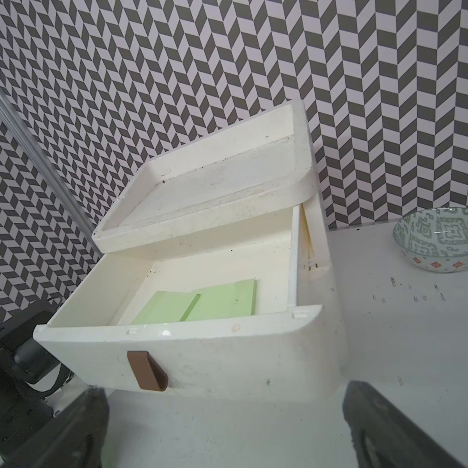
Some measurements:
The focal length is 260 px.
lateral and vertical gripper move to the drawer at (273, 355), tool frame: right by 1.5 inches / down by 1.6 inches
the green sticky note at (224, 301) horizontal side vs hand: right
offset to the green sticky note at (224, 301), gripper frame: right by 0.6 inches / down by 3.2 inches / forward by 6.0 inches
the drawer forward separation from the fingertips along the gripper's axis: 2.0 inches
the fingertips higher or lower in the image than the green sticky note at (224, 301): lower
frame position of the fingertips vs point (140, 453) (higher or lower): higher
